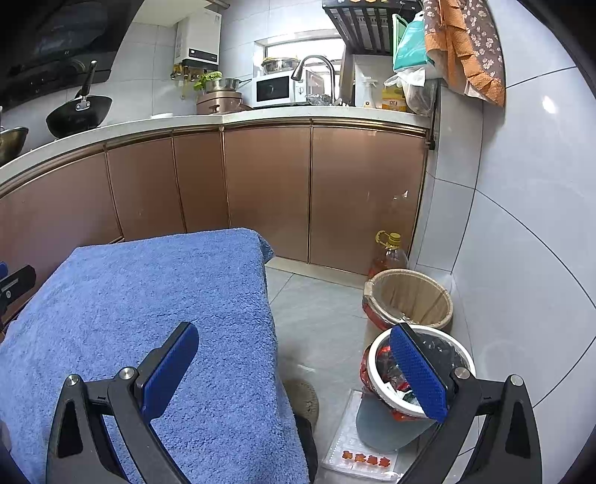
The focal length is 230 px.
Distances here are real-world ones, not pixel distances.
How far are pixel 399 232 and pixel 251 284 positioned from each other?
0.723 metres

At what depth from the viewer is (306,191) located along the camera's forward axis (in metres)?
0.943

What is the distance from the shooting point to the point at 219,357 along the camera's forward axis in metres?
0.232

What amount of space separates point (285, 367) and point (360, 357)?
262mm

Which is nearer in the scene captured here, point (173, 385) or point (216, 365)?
point (173, 385)

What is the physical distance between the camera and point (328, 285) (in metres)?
1.108

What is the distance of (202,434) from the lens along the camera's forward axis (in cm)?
15.0

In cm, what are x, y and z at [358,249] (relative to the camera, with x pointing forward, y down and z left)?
(97.1, -4.4, -28.1)

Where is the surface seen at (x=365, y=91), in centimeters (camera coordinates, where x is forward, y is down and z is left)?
(102.4, -97.6, -41.6)

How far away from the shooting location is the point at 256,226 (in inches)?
44.69

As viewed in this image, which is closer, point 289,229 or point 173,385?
point 173,385

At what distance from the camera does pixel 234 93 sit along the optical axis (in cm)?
115.8

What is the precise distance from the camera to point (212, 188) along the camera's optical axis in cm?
100.6

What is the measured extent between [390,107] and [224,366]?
1361 millimetres

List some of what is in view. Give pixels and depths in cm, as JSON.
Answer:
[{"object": "tan bin", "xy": [410, 301], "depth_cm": 74.0}, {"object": "white bin", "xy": [464, 357], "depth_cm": 37.0}]

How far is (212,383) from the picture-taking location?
20.2 centimetres

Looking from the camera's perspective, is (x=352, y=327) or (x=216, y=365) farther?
(x=352, y=327)

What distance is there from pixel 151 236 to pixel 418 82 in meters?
1.003
